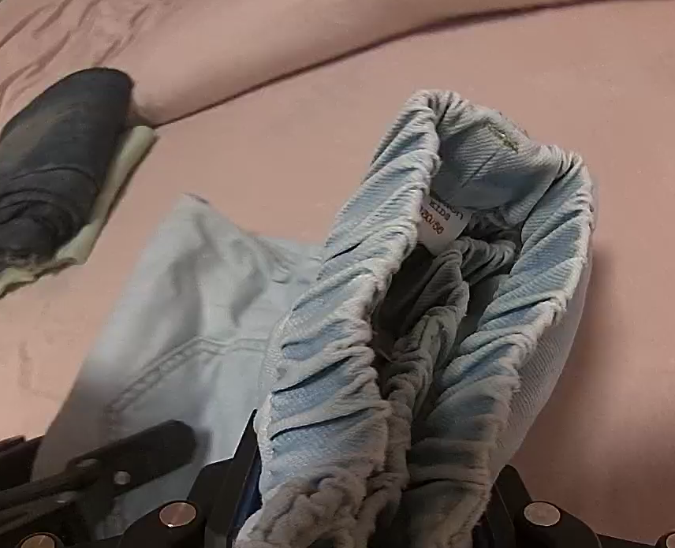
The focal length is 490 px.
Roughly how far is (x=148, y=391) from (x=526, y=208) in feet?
0.518

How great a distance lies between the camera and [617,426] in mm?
134

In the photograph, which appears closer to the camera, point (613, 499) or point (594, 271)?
point (613, 499)

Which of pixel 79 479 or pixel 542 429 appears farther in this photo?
pixel 542 429

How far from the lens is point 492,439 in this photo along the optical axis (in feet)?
0.265

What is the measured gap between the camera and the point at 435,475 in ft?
0.257

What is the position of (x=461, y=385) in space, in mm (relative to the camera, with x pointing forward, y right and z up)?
(88, 23, -21)

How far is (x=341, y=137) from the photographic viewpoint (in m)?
0.319

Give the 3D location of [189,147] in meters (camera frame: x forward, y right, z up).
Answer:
(0.439, -0.140, 0.119)

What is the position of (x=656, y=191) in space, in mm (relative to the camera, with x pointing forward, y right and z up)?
(180, 139, 37)

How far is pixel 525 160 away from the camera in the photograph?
0.098 metres

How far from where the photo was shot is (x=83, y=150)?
416mm

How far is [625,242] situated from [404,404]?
0.462 feet

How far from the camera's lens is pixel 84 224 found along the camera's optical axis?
421mm

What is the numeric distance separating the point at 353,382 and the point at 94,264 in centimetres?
38.6

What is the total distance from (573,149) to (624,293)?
0.295 feet

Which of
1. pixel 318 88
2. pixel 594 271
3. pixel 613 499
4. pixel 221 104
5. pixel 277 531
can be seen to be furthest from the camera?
pixel 221 104

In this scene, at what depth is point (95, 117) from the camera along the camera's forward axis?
1.437 feet

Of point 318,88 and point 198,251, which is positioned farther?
point 318,88

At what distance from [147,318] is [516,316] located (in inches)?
5.94

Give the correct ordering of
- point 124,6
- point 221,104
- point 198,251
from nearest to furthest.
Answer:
point 198,251 < point 221,104 < point 124,6

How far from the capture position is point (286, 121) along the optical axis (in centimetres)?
37.4

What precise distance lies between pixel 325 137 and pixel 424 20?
137 mm
